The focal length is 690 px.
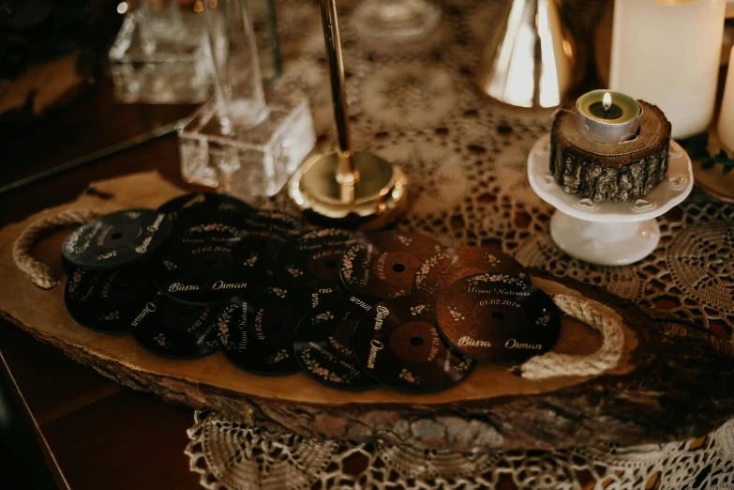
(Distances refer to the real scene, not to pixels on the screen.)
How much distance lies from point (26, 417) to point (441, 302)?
383 mm

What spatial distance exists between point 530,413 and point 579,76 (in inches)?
18.3

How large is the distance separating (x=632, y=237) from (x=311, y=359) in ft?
1.08

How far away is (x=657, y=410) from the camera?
0.49m

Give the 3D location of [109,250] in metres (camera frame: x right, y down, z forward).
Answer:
(-0.23, 0.00, 0.62)

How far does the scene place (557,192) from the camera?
0.61 metres

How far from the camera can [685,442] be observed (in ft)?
1.74

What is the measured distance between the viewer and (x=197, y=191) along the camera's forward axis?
0.77 meters

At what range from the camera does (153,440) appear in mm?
554

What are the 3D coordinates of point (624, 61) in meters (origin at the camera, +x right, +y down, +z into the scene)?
(0.26, -0.19, 0.70)

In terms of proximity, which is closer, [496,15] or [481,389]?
[481,389]

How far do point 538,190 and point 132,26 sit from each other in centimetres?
62

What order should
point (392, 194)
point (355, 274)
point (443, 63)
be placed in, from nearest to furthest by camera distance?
point (355, 274)
point (392, 194)
point (443, 63)

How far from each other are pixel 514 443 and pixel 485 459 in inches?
1.1

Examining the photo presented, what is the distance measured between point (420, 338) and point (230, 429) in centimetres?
17

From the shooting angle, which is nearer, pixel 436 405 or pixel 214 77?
pixel 436 405

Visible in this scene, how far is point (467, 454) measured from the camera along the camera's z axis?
1.69 feet

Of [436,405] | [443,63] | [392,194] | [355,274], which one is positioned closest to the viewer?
[436,405]

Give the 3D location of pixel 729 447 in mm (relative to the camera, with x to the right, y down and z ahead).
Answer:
(296, 165, 563)

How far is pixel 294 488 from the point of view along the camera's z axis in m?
0.51

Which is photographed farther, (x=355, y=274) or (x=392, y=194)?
(x=392, y=194)

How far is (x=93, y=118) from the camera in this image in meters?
0.89

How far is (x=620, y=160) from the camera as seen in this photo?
0.56 m
